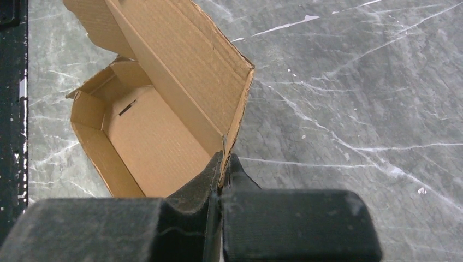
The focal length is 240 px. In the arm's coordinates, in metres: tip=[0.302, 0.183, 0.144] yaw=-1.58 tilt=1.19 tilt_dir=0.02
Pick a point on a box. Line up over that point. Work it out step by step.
Box: at (158, 106)
Going straight down, the gripper lands at: (238, 182)
Error right in the image ≈ -0.103 m
Error up in the image ≈ 0.095 m
Image right, in the arm's axes = (cos(yaw), sin(yaw)) = (cos(-1.58), sin(-1.58)) = (-0.009, -1.000)
Image up, in the arm's axes = (-sin(yaw), cos(yaw)) = (1.000, -0.009)
Move = error right × image right + error up × image up = -0.103 × (-0.009, -1.000) + 0.095 × (1.000, -0.009) = (0.096, 0.102) m
Target = tip + move = (0.302, 0.183) + (0.096, 0.102) = (0.398, 0.285) m
Length of the move = √(0.096² + 0.102²) = 0.140 m
Lined up to begin with (within 0.02 m)? 0.140 ≥ 0.02, so no
